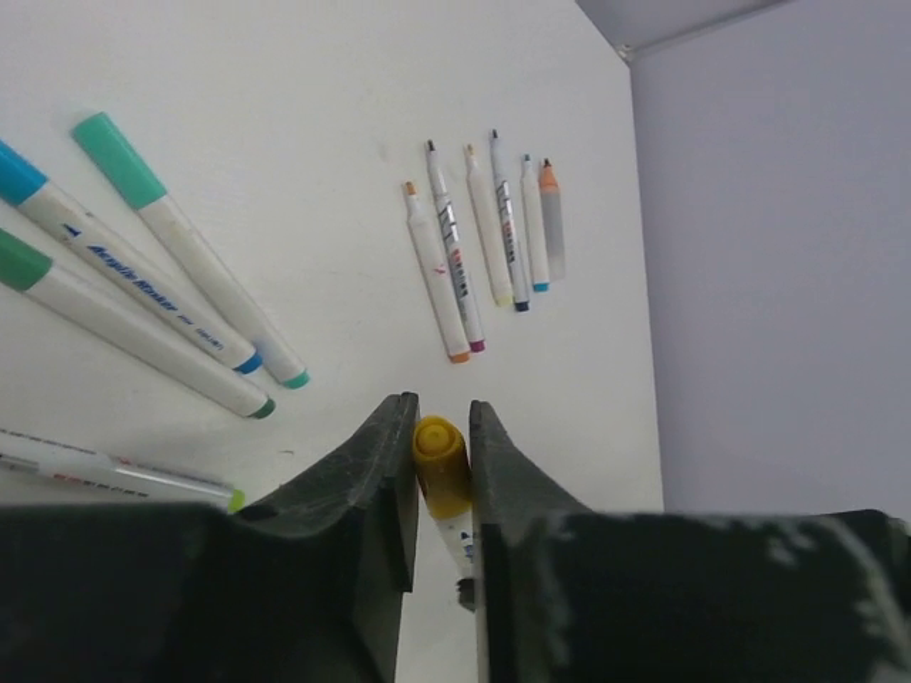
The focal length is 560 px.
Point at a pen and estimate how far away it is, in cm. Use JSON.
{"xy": [100, 138], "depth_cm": 17.8}
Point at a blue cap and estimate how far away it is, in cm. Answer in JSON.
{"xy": [20, 178], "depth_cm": 15.9}
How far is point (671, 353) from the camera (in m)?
0.768
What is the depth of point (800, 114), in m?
0.669
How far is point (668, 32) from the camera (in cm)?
73.5
